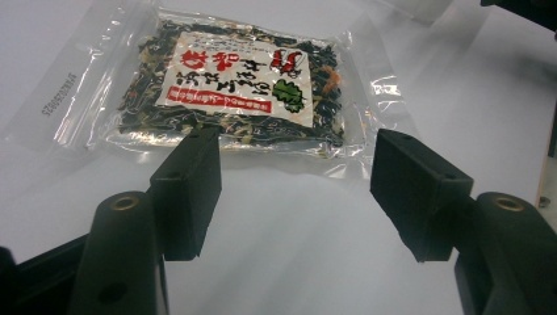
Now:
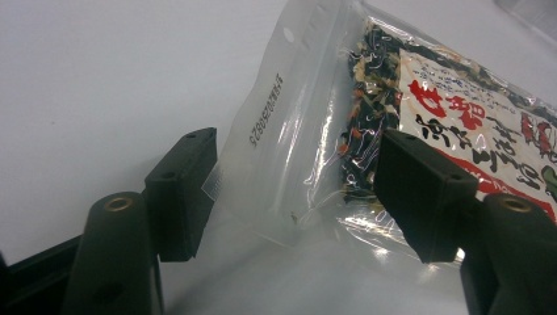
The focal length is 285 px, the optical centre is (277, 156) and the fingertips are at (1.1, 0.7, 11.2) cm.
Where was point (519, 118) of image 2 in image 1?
[272, 54]
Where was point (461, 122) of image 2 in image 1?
[216, 68]
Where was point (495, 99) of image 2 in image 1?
[255, 46]
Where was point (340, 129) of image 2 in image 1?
[122, 94]
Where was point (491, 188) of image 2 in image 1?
[224, 102]
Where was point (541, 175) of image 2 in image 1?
[273, 85]
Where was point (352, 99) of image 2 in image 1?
[136, 74]
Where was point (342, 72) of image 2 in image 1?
[132, 60]
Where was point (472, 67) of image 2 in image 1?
[244, 28]
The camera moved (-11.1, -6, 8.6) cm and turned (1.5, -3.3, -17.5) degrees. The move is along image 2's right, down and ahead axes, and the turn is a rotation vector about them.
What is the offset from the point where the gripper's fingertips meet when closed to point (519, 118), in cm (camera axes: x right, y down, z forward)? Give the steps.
In image 1: (272, 54)
Lens distortion: small
Corrected for the turn = (272, 54) rotated by (-1.5, 3.3, 17.5) degrees = (318, 68)
Parallax in x = 318 − 519 = -201 px
Pixels from centre = 318 − 277 = 41 px
Depth = (focal length × move right − pixels from centre × move ahead) / parallax = (285 × (-11.1) − 41 × 8.6) / (-201) = (-3163.5 − 352.6) / (-201) = -3516.1 / (-201) = 17.5 cm
Right of the camera ≈ 15.0 cm
Down from the camera ≈ -2.4 cm
From the fingertips = (right, down, depth) − fingertips = (15.0, -2.4, 17.5) − (1.1, 0.7, 11.2) = (13.9, -3.1, 6.3) cm
Would the fingertips close on that exact spot? no
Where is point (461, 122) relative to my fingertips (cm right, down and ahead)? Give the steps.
In image 1: (216, 68)
Lens distortion: small
Corrected for the turn = (216, 68) rotated by (-1.5, 3.3, 17.5) degrees = (261, 65)
Parallax in x = 261 − 461 = -200 px
Pixels from centre = 261 − 277 = -16 px
Depth = (focal length × move right − pixels from centre × move ahead) / parallax = (285 × (-11.1) − (-16) × 8.6) / (-200) = (-3163.5 − (-137.6)) / (-200) = -3025.9 / (-200) = 15.1 cm
Right of the camera ≈ 9.9 cm
Down from the camera ≈ -1.8 cm
From the fingertips = (right, down, depth) − fingertips = (9.9, -1.8, 15.1) − (1.1, 0.7, 11.2) = (8.8, -2.5, 3.9) cm
Would the fingertips close on that exact spot? no
